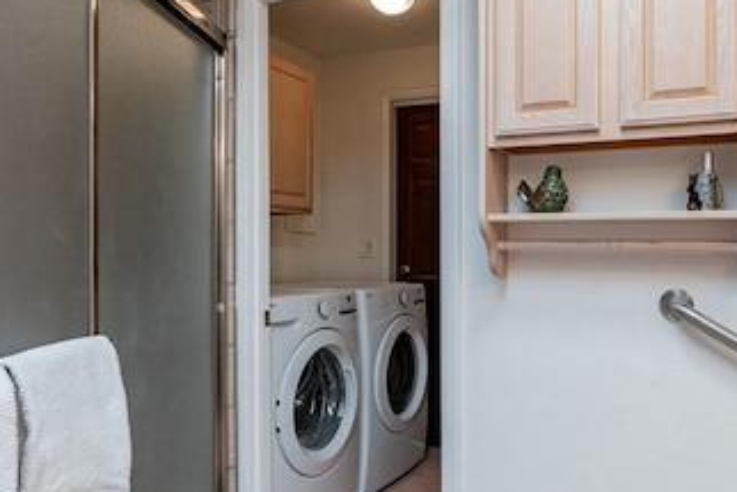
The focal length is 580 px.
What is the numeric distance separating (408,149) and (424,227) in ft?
1.57

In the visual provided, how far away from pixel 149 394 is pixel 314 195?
2.11 metres

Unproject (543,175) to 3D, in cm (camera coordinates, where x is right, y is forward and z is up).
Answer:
(48, 153, 19)

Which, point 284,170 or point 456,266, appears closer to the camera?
point 456,266

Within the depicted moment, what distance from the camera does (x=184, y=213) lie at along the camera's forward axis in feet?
5.73

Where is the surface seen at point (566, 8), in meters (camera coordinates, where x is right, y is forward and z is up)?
(0.48, 1.34, 0.57)

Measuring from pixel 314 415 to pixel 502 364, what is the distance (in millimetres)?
1147

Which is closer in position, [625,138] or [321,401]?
[625,138]

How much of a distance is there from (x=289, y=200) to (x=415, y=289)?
0.78 metres

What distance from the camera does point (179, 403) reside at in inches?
67.5

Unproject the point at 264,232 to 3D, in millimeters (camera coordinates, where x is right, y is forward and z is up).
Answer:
(-334, 2008, 47)

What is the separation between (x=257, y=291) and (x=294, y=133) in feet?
3.91

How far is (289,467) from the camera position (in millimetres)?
2200

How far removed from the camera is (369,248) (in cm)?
348

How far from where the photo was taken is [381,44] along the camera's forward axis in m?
3.31

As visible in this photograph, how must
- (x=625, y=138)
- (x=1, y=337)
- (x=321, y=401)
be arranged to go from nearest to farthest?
1. (x=1, y=337)
2. (x=625, y=138)
3. (x=321, y=401)

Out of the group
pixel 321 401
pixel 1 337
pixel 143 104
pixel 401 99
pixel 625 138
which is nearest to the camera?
pixel 1 337

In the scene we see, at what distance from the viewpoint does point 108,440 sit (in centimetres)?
116

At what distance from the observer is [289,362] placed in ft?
7.02

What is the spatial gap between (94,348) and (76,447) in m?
0.19

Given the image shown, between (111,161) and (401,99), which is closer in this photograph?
(111,161)

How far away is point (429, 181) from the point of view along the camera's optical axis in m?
3.44

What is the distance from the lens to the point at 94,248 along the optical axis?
135cm
